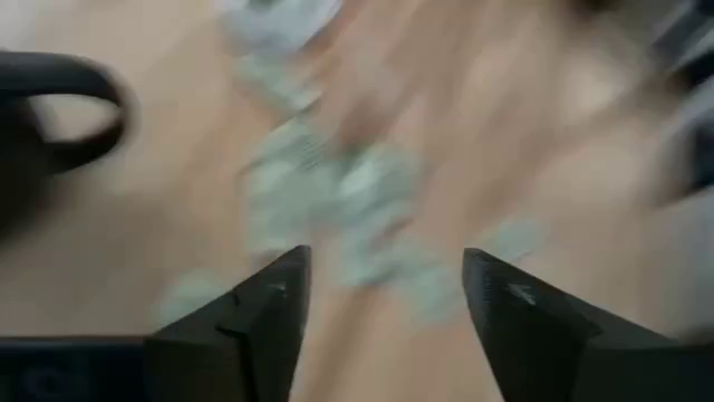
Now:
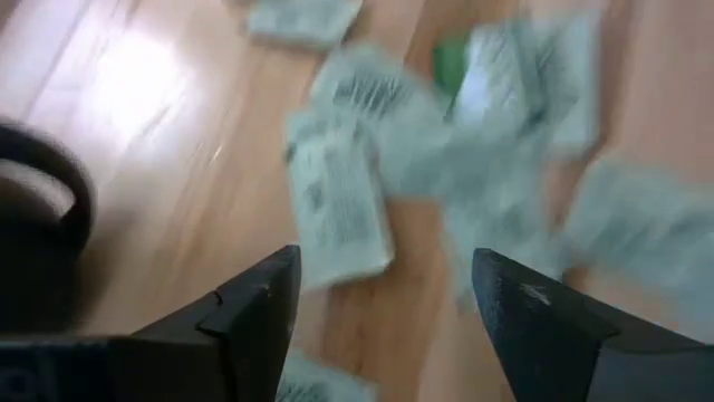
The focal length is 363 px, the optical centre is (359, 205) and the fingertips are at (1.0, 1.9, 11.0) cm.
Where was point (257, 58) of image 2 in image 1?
[236, 98]
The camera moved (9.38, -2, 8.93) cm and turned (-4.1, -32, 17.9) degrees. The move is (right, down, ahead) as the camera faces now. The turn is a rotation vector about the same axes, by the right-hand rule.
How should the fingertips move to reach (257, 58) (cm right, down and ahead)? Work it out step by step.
Match in image 1: (236, 98)
Lens distortion: small
With the camera's turn undone = (236, 98) rotated by (4.1, 32, -17.9) degrees = (411, 86)
Parallax in x = 411 - 257 = 154 px
Pixels from centre = 411 - 359 = 52 px
Depth = (focal length · move right - pixels from centre · move ahead) / parallax = (363 · 9.38 - 52 · 8.93) / 154 = (3404.94 - 464.36) / 154 = 2940.58 / 154 = 19.1 cm
Right of the camera = (x - centre x) · depth / focal length = (257 - 359) · 19.1 / 363 = -5.4 cm
Down from the camera = (y - centre y) · depth / focal length = (58 - 205) · 19.1 / 363 = -7.7 cm
Offset = (right, down, depth) - fingertips = (-5.4, -7.7, 19.1) - (1.0, 1.9, 11.0) = (-6.4, -9.6, 8.1) cm
Between the fingers? no
